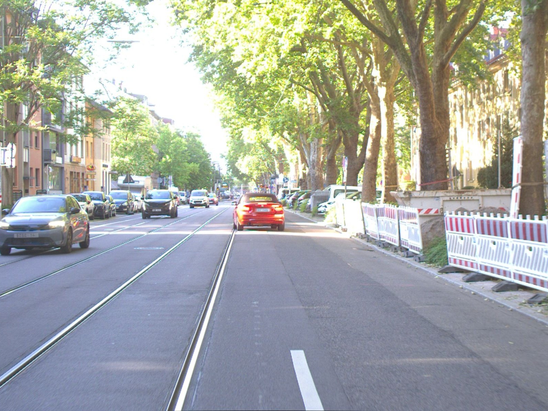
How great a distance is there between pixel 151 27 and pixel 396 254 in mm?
36567

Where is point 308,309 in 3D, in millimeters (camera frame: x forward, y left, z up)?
(15170, -438, -1331)

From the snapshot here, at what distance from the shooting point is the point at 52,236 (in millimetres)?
27665

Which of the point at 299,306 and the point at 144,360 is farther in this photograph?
the point at 299,306

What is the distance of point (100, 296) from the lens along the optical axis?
55.1ft

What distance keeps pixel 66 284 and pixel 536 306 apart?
7.55 m

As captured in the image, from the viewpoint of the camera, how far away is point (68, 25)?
59647 mm

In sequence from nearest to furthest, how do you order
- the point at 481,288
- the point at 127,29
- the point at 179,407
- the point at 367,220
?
the point at 179,407 → the point at 481,288 → the point at 367,220 → the point at 127,29

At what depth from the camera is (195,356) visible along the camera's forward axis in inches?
426

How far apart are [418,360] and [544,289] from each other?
19.6 ft

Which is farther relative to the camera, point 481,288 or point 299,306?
point 481,288

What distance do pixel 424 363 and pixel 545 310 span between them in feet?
16.9

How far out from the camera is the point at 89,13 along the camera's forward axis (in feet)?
194

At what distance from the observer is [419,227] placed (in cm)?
2696

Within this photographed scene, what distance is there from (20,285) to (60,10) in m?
41.0

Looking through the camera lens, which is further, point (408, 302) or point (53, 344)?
point (408, 302)

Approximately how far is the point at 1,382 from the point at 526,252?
994 centimetres

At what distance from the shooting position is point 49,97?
71.9 metres

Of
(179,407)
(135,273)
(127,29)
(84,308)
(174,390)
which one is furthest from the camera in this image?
(127,29)

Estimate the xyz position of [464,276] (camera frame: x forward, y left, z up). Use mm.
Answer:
(21113, -3418, -1266)

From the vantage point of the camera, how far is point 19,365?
10287mm

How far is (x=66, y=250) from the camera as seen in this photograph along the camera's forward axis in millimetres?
28885

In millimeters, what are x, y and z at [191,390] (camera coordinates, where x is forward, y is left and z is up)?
(9058, 636, -1422)
